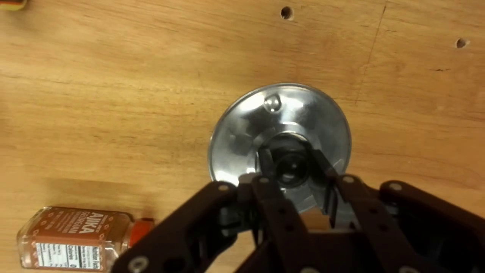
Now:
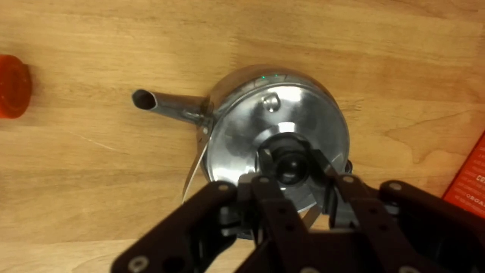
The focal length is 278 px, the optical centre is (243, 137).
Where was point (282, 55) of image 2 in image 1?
hidden
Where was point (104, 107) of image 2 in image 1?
hidden
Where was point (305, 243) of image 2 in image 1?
on the gripper
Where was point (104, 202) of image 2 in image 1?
out of view
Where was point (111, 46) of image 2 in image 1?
hidden
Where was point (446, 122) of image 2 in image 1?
hidden
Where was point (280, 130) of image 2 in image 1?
moved
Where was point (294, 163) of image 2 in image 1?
moved
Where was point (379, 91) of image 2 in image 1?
hidden
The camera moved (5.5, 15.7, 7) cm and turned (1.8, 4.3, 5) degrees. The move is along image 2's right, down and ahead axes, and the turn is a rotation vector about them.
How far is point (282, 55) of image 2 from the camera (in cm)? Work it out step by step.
Same point in image 1: hidden, so can't triangulate
Estimated depth ≈ 24.2 cm
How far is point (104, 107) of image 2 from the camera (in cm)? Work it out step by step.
Same point in image 1: hidden, so can't triangulate
Estimated depth ≈ 22.9 cm
